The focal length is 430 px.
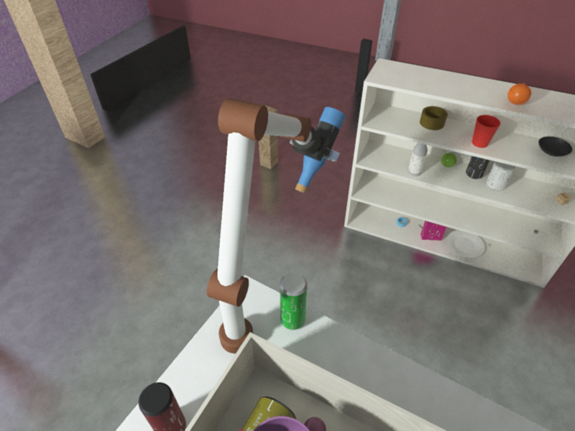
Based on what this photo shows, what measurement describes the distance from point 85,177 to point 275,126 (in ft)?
6.424

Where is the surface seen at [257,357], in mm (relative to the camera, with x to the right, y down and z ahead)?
(-56, 266, 807)

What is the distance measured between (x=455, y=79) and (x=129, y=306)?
1548 mm

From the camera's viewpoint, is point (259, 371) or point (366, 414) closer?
point (366, 414)

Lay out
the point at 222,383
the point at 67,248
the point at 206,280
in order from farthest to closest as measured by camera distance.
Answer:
the point at 67,248, the point at 206,280, the point at 222,383

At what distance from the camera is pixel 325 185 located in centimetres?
230.6

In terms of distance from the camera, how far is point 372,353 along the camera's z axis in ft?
2.842

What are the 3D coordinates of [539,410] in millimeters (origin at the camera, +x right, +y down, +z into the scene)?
(872, 675, 1490)

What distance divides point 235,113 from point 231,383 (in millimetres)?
458

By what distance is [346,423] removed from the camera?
769 mm

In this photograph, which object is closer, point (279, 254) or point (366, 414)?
point (366, 414)

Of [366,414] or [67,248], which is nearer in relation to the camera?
[366,414]

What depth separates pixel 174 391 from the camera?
812 mm

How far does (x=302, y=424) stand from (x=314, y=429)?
0.097 m

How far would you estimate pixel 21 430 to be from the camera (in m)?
1.445

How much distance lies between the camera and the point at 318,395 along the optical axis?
78.3 cm

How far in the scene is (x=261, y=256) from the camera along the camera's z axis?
1.966 m

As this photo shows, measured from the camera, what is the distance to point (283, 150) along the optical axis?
8.276 ft

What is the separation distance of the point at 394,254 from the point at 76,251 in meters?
1.468

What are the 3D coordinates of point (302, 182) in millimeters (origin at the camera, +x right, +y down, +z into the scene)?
(39, -86, 1138)

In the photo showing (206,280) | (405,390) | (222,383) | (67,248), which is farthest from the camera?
(67,248)

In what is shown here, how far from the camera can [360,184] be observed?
201.0cm

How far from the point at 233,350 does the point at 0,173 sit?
2.183m
